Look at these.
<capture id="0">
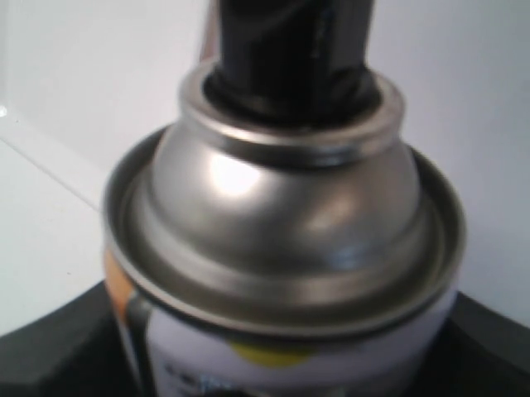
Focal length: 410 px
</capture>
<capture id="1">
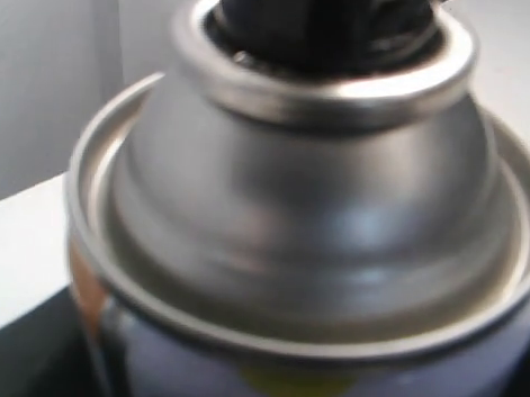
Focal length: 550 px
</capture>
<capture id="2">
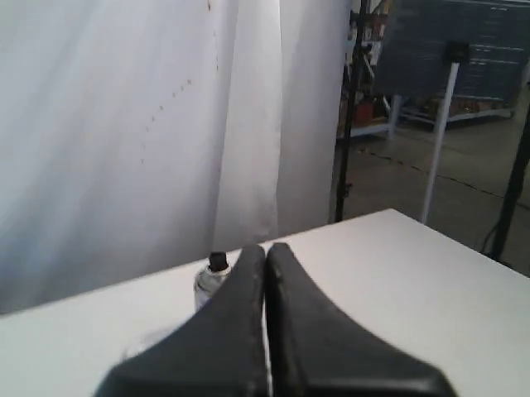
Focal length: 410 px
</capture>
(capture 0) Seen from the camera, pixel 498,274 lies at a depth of 14 cm.
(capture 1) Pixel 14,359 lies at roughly 7 cm from the camera.
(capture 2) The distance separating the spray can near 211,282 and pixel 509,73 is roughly 88 cm.
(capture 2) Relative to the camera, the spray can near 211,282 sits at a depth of 49 cm.
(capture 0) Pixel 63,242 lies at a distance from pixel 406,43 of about 25 cm.
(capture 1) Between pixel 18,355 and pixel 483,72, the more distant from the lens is pixel 483,72.
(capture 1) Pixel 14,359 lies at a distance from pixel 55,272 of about 20 cm.
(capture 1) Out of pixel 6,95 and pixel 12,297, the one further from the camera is pixel 6,95.
